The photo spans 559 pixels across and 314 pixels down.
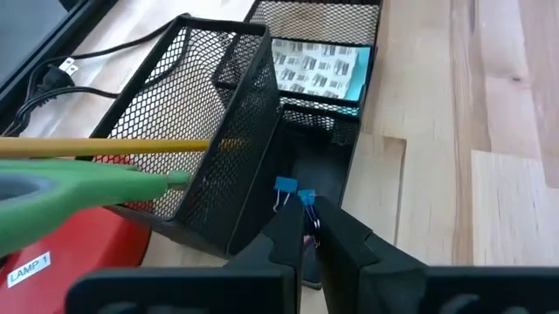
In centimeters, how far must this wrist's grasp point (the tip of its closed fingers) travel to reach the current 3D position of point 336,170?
9.3

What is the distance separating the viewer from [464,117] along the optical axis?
0.678 ft

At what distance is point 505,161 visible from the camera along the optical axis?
0.612ft

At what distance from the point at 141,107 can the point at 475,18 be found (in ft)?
0.955

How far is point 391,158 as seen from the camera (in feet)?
0.650

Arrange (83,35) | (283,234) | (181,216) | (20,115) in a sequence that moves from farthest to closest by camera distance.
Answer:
1. (83,35)
2. (20,115)
3. (181,216)
4. (283,234)

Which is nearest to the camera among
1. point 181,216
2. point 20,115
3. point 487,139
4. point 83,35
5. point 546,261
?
point 181,216

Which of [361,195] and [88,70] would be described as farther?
[88,70]

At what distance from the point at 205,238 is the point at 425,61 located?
0.226m

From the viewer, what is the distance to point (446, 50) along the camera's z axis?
24.1cm

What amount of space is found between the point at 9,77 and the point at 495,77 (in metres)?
0.443

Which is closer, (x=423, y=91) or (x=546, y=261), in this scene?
(x=546, y=261)

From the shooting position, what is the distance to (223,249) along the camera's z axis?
0.460ft

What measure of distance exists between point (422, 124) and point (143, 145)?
7.33 inches

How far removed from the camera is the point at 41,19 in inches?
13.71

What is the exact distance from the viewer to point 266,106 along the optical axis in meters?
0.156

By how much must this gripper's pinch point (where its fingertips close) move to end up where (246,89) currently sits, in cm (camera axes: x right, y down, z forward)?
(-2.6, -5.0, 1.7)

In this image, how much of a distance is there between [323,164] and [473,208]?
98 millimetres

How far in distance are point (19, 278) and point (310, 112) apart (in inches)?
7.80

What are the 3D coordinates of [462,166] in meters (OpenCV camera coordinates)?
(0.121, 0.005, 0.189)

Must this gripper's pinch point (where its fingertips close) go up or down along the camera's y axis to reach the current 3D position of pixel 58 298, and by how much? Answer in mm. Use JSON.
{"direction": "down", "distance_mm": 58}

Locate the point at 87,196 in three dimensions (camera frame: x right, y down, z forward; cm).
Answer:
(-5.7, 1.1, 8.2)

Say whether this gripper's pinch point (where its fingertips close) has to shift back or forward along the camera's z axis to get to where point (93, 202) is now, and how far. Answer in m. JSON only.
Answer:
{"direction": "back", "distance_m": 0.025}

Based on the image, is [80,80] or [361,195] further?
[80,80]

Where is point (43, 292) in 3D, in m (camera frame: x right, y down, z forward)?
(-0.132, 0.074, 0.155)

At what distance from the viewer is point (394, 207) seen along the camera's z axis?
181 mm

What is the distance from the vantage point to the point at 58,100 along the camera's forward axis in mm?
269
